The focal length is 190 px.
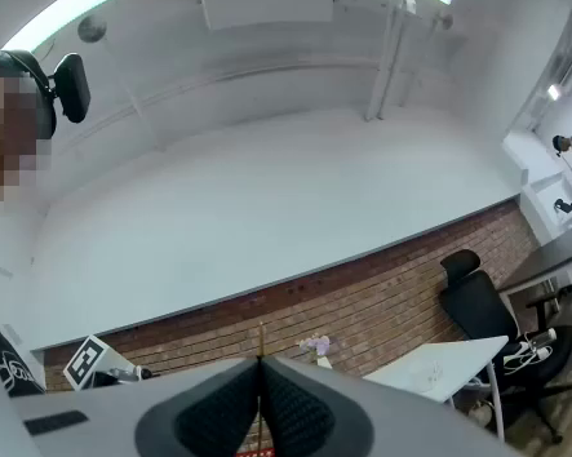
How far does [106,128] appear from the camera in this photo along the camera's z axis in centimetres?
138.1

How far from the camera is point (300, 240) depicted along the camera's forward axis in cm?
122.1

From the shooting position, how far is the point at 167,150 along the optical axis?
1.76m

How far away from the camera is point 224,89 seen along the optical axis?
166.5 cm

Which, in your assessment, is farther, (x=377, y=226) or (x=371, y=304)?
(x=377, y=226)

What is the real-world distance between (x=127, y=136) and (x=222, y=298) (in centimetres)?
191.5

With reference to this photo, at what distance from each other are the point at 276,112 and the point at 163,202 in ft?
5.00

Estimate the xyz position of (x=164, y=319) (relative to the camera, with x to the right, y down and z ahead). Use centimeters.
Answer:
(-79.9, 58.6, 104.2)

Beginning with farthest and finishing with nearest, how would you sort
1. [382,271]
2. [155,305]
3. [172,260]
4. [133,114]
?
[133,114] → [382,271] → [172,260] → [155,305]

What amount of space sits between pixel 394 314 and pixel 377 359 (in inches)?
12.18

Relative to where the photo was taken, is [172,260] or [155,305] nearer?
[155,305]

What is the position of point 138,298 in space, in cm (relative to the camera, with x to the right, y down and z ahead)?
(-92.7, 42.0, 96.8)

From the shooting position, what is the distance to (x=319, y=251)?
1.19 m

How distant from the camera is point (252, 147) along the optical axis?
173.0 cm

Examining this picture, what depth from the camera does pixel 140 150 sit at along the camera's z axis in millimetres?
1717

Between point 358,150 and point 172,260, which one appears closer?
point 172,260

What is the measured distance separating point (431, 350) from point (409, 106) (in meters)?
3.00

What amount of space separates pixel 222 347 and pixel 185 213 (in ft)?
3.18

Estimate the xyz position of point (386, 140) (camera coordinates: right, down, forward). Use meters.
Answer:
(1.033, -0.921, 1.896)

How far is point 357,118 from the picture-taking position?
6.878ft

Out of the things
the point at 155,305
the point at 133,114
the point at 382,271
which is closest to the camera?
the point at 155,305

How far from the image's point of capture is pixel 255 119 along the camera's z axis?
200.9 cm

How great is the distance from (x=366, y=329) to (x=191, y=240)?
125.7 cm
